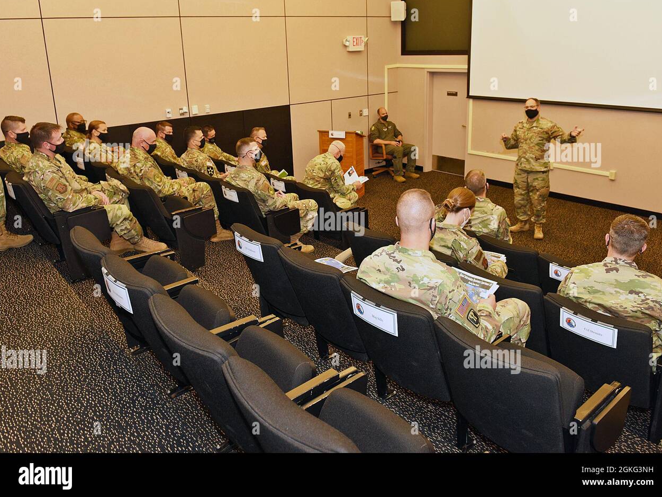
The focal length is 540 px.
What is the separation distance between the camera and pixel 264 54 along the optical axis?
816cm

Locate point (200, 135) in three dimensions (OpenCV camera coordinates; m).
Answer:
(-1.58, -1.37, 6.56)

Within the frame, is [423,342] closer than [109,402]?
Yes

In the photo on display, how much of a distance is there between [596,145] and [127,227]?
5823 millimetres

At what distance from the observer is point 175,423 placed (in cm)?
276

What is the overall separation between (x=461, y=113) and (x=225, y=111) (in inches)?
158

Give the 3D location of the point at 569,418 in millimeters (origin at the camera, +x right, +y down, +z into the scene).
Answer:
(869, 619, 1963)

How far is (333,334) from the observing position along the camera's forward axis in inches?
116

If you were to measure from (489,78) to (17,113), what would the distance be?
639cm

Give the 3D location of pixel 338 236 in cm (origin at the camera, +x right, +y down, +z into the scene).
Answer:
(8, -12, 565)

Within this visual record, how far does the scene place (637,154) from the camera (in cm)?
663

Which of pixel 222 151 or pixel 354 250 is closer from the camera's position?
pixel 354 250

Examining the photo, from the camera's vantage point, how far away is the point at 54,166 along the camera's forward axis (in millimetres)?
4641

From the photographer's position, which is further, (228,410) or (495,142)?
(495,142)

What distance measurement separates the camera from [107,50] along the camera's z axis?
265 inches

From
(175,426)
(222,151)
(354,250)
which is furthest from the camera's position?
(222,151)

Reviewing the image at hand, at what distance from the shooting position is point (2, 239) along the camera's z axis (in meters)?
5.34

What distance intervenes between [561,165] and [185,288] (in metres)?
6.21

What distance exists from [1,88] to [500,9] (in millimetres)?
6544

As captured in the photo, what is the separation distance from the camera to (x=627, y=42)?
6351mm

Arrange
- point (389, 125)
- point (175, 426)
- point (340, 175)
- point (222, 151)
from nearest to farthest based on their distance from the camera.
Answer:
point (175, 426) < point (340, 175) < point (222, 151) < point (389, 125)

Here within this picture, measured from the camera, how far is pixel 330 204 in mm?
5436

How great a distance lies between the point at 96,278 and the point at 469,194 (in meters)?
2.29
